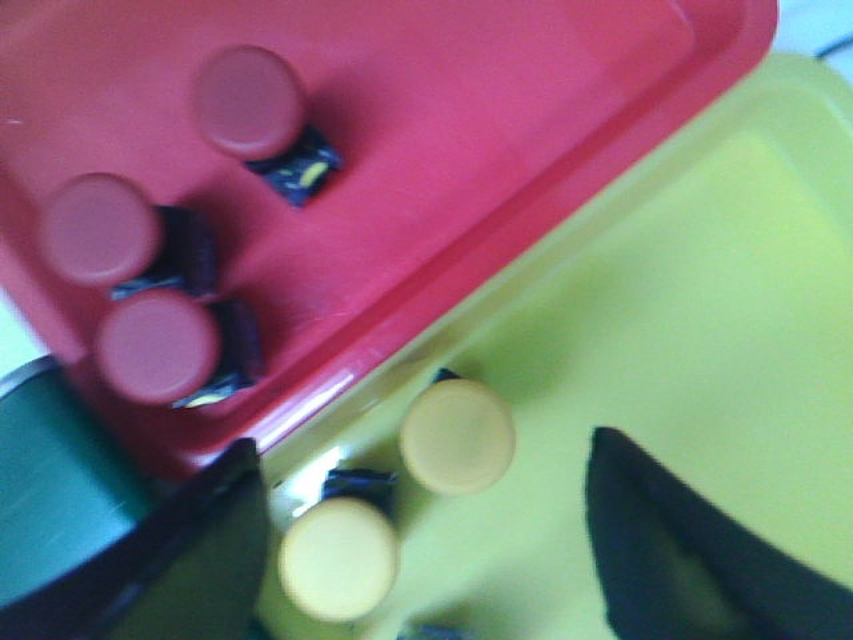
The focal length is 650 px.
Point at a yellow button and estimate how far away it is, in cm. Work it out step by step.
Pixel: (457, 434)
Edges: (457, 379), (457, 494)
Span in the image = 494 - 379 = 115 px
True span ≈ 3.7 cm
Distance = focal length · true span / span in the image = 650 · 3.7 / 115 = 20.9 cm
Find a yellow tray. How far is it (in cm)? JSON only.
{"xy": [680, 316], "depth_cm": 29.1}
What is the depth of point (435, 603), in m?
0.284
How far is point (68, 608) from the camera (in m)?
0.066
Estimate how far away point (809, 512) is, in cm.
28.6
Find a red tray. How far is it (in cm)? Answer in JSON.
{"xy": [477, 119], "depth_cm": 29.7}
